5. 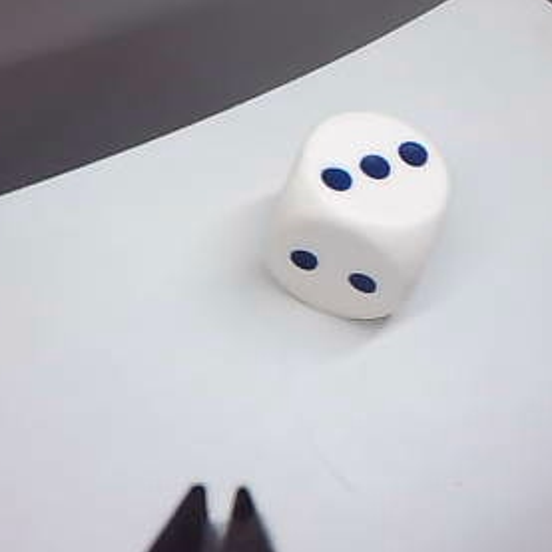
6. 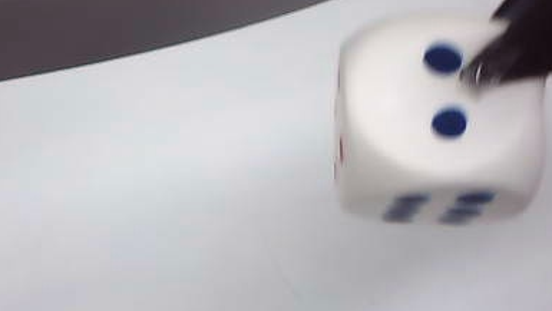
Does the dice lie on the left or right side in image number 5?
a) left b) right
b
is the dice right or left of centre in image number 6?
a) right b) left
a
